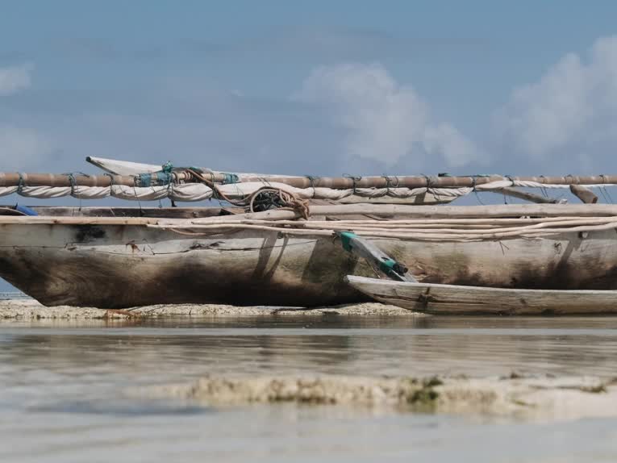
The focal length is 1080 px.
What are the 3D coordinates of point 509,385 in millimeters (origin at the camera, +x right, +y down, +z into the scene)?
(811, 621, 4324)

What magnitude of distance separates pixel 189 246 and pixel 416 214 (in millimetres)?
3096

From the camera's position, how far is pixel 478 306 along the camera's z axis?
496 inches

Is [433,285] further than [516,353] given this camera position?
Yes

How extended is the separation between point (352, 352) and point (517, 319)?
18.0 ft

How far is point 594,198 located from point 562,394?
45.3 ft

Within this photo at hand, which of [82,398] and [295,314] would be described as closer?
[82,398]

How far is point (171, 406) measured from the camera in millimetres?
3976

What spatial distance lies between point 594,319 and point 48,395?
27.8 feet

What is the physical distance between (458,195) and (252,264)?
492cm

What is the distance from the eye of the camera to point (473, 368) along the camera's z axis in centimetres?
541

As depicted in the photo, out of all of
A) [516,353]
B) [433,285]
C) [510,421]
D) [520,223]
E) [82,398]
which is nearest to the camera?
[510,421]

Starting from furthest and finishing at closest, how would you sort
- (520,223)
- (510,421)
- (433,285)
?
(520,223), (433,285), (510,421)

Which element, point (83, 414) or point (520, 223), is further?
point (520, 223)

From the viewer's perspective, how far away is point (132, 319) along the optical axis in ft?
41.2

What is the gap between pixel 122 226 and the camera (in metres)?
13.9

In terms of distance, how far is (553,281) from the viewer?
15.0 metres

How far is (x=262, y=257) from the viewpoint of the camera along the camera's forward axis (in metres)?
14.2

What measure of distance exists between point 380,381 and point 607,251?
11.3m

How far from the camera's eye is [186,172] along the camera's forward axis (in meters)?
16.0

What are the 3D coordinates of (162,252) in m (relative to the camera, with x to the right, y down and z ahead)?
(-1.87, 0.28, 14.02)

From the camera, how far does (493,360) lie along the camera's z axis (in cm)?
590

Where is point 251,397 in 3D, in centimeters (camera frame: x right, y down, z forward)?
(-22, 64, 421)
